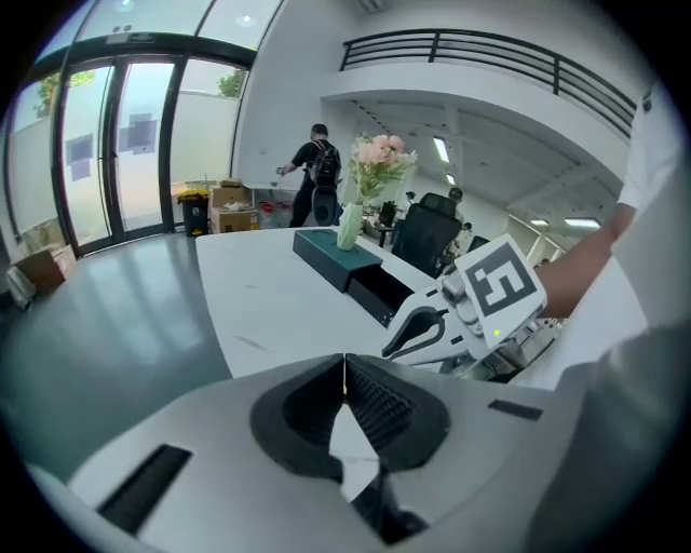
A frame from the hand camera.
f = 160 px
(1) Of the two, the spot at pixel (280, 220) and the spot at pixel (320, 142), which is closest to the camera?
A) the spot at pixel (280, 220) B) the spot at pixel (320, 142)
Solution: B)
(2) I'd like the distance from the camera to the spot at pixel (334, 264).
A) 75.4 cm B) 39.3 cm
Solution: B)
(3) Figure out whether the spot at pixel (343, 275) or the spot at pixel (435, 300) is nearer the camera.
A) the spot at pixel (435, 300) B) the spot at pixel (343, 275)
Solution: A)
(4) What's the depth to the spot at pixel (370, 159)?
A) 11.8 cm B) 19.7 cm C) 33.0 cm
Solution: C)
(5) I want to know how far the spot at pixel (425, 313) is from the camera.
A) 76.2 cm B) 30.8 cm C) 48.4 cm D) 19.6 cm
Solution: D)
